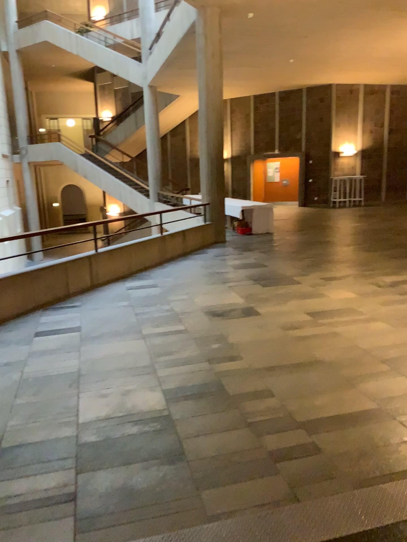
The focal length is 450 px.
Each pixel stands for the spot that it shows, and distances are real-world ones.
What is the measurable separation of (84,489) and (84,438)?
0.46m

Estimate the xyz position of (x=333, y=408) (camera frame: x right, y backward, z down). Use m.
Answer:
(0.86, -2.98, 0.95)

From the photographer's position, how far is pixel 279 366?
363 centimetres

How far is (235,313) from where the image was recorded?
4977mm

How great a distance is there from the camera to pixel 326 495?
2.19 m

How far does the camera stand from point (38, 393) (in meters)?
3.30

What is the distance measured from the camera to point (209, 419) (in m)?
2.91

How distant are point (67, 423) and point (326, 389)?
5.88 feet

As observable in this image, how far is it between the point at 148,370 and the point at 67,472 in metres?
1.27

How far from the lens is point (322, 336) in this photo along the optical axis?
423 centimetres

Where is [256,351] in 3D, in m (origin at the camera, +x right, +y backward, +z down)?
(0.47, -3.94, 0.76)

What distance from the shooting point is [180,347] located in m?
4.10

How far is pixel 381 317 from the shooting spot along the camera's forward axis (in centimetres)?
468

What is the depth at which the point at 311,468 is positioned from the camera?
2406mm

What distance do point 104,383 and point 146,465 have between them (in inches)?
42.5

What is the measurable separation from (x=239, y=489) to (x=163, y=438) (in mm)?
627

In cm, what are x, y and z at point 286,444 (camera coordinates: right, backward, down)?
(48, -262, 104)
